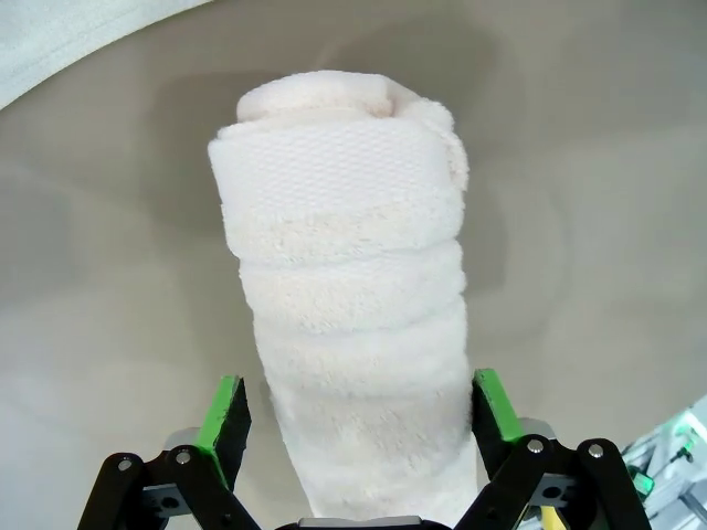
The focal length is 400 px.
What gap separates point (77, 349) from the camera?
0.527 feet

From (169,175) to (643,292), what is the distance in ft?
0.81

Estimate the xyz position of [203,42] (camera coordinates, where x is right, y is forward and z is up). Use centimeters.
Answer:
(-5.7, 13.0, 8.9)

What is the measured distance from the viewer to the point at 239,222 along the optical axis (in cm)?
10.2

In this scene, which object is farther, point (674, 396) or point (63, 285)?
point (674, 396)

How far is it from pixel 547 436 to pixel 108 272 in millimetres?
176

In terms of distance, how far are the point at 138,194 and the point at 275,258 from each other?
0.09 m

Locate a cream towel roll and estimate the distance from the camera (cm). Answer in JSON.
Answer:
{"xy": [359, 320], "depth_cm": 10.3}

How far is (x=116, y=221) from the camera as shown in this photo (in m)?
0.15

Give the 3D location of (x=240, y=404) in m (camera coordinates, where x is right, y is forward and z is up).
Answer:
(-0.037, 0.124, -0.044)

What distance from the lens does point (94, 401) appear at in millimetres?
169

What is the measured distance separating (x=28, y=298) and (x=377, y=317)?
0.563 ft

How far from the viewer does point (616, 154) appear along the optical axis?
0.16 m

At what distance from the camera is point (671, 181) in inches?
6.68

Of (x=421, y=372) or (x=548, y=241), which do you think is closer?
(x=421, y=372)

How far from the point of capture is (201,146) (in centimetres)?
14.3

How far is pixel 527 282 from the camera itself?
0.17 metres

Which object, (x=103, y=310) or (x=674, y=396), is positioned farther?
(x=674, y=396)
